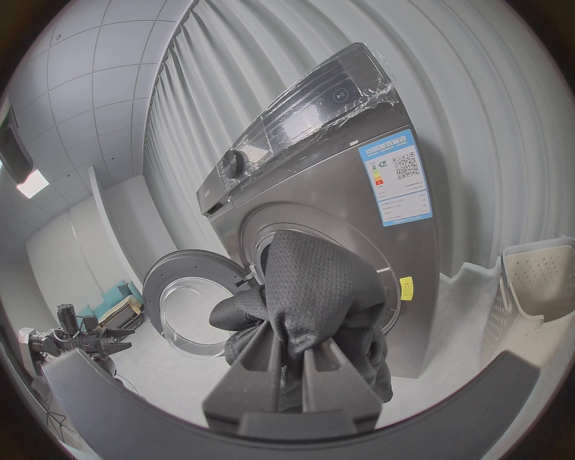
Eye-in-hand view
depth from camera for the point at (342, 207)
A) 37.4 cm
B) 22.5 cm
B) 22.5 cm
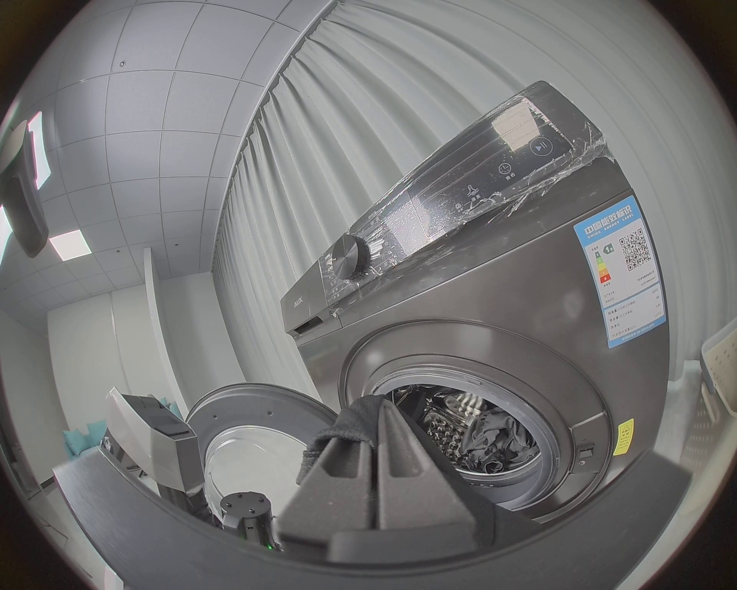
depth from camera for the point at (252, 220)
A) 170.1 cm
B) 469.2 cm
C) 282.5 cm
A) 170.1 cm
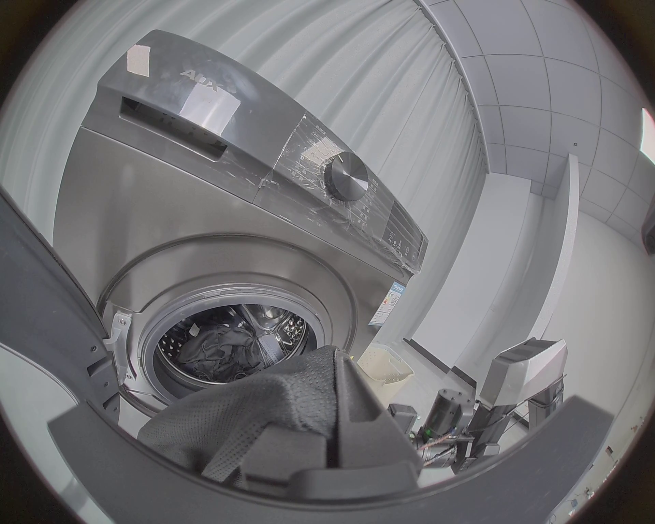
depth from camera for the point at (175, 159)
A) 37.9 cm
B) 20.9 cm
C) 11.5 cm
C) 11.5 cm
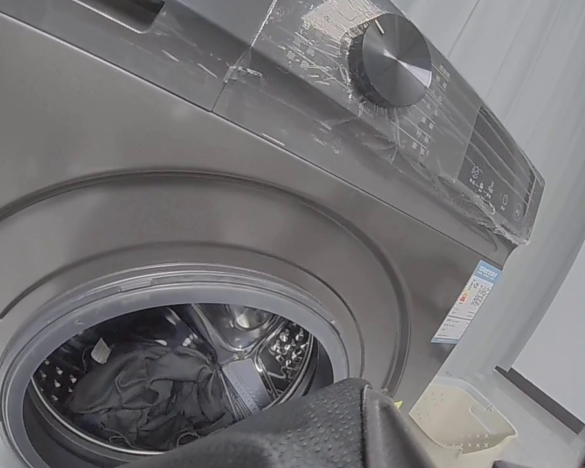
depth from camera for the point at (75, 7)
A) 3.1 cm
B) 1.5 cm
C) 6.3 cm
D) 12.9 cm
D) 12.9 cm
